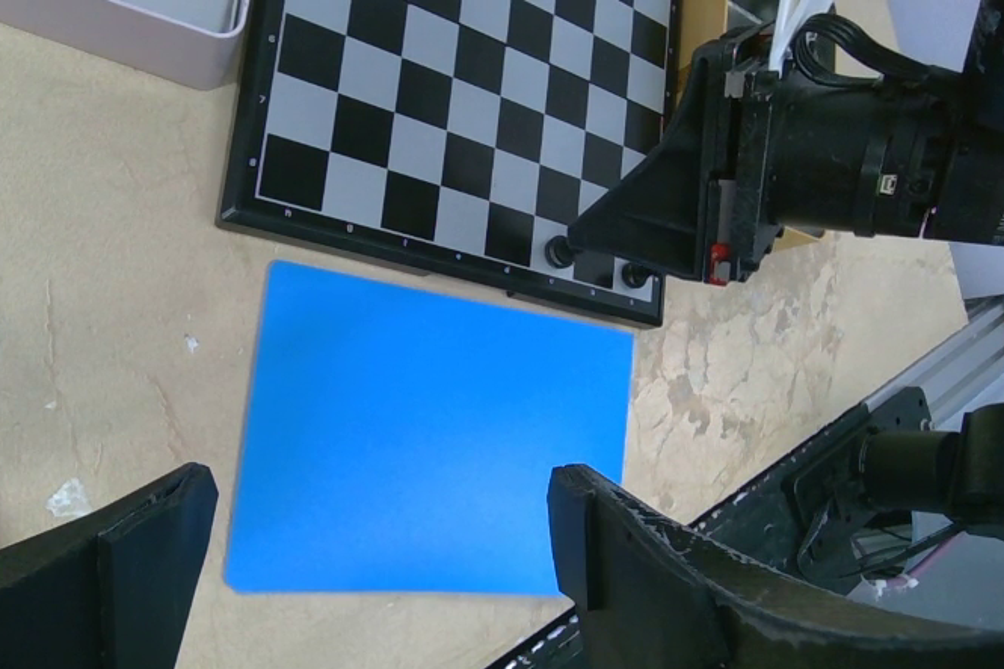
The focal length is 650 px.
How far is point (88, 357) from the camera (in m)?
0.283
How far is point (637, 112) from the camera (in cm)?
42.0
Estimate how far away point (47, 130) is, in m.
0.280
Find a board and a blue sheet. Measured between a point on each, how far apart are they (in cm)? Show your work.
Board: at (447, 120), depth: about 35.3 cm
Blue sheet: at (429, 393), depth: about 35.1 cm
Offset across the image: about 14.9 cm
Depth offset = 35.3 - 35.1 = 0.2 cm
Distance = sqrt(offset across the image^2 + depth offset^2) = sqrt(14.9^2 + 0.2^2) = 14.9 cm
